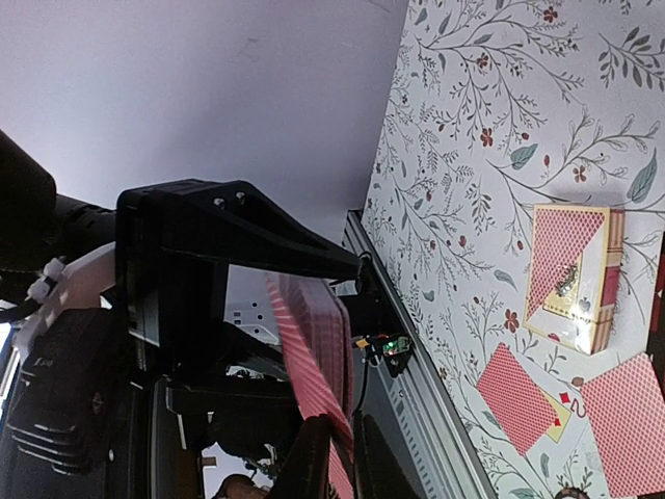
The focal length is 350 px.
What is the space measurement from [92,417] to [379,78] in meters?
0.572

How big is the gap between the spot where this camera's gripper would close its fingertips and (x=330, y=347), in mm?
26

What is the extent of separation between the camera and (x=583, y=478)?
173 millimetres

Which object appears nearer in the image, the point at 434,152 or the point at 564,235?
the point at 564,235

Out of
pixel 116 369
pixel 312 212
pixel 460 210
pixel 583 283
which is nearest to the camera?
pixel 116 369

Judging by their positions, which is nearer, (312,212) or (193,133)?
(193,133)

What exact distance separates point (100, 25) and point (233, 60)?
0.706 ft

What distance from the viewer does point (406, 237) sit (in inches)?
17.78

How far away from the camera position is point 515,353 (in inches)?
10.26

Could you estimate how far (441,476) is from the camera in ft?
1.139

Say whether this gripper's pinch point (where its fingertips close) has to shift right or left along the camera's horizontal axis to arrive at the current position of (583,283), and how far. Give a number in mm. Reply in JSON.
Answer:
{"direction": "right", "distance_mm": 151}

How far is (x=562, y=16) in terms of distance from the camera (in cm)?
18.4

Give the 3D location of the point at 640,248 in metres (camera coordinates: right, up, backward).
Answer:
(0.180, -0.001, -0.155)

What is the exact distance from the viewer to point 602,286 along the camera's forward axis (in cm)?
16.6

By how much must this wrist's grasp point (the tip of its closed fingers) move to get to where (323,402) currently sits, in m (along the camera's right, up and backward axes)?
(-0.005, 0.004, -0.010)

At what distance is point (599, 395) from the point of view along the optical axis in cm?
17.6

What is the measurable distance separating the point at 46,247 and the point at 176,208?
0.315 feet

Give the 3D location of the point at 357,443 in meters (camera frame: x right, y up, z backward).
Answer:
(0.006, -0.047, -0.076)

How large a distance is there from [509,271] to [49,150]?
67.8 cm

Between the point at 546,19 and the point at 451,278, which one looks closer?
the point at 546,19

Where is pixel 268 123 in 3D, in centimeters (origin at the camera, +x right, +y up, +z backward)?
(-10.5, 20.0, -53.9)

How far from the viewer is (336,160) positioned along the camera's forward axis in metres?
0.612

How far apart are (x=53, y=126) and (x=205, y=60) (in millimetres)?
278

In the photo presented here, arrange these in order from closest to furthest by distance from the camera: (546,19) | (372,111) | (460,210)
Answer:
(546,19)
(460,210)
(372,111)

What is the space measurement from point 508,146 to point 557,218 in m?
0.093

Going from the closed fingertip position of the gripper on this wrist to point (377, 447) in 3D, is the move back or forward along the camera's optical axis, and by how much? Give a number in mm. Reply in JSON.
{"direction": "back", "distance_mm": 20}

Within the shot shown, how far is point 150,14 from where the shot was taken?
37.8cm
